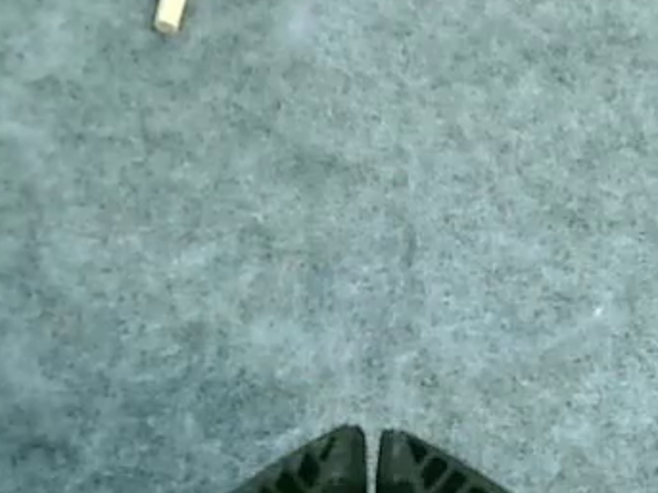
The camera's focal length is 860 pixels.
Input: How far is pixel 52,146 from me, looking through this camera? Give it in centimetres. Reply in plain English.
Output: I'd estimate 19.5cm.
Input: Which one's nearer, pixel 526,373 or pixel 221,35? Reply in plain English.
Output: The closer one is pixel 526,373.
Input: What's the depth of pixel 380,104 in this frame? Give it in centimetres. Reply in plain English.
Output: That's 20.5cm.
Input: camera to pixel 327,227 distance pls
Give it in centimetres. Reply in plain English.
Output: Its depth is about 19.1cm.
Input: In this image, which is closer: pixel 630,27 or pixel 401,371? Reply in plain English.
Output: Pixel 401,371, by the look of it.
